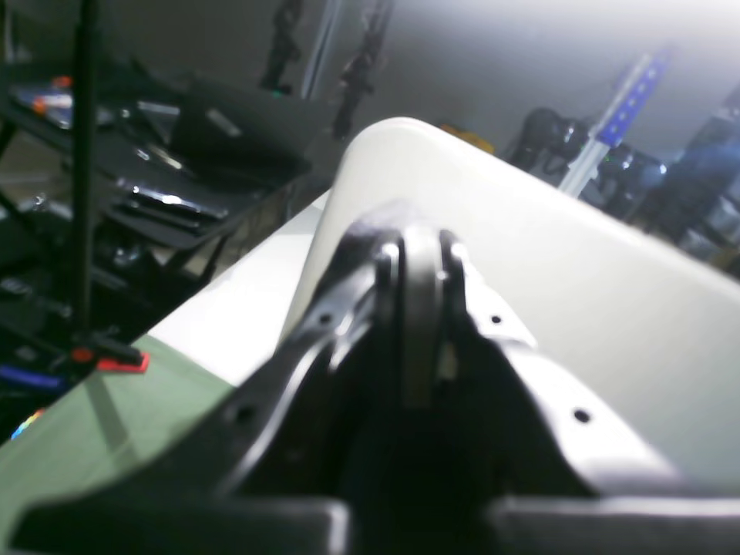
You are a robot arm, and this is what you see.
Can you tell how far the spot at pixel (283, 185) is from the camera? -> Depth: 86.4 cm.
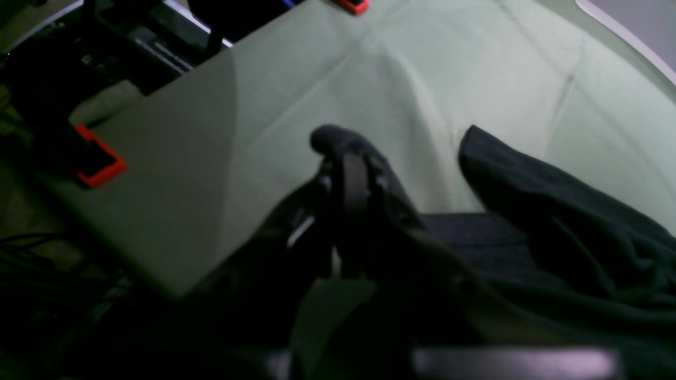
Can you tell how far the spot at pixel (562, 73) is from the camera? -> Depth: 38.9 cm.
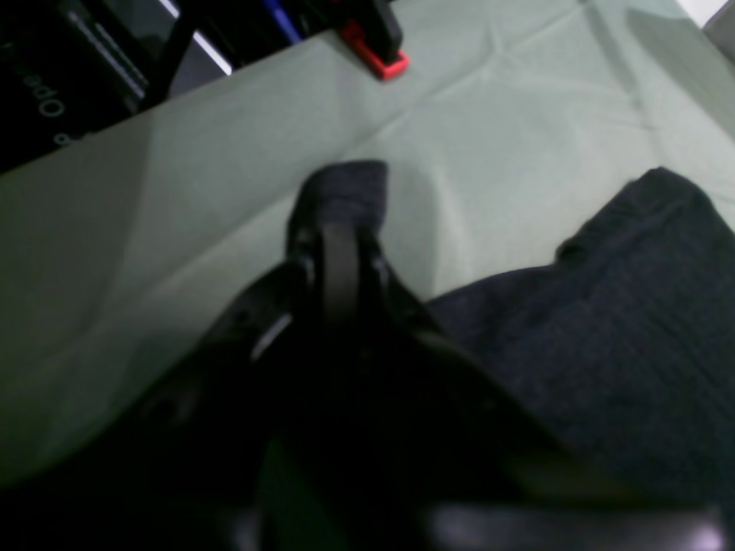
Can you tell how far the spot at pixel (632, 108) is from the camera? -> Depth: 40.8 cm.
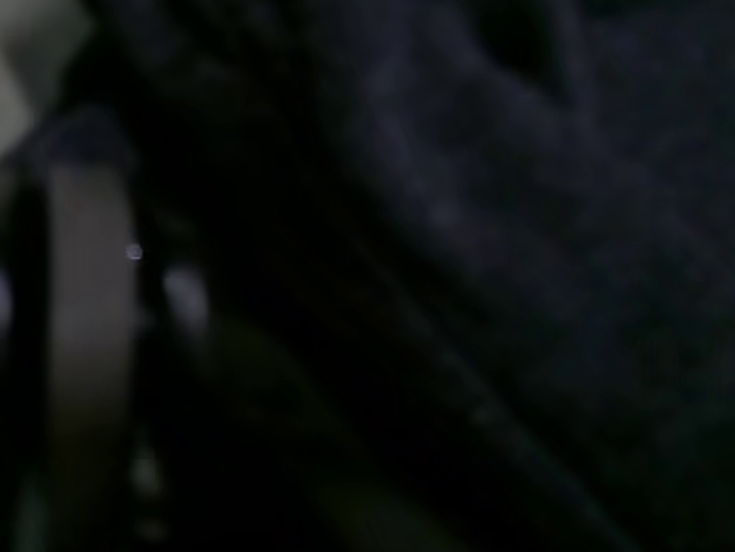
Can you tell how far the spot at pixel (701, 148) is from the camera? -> Depth: 14.9 cm.
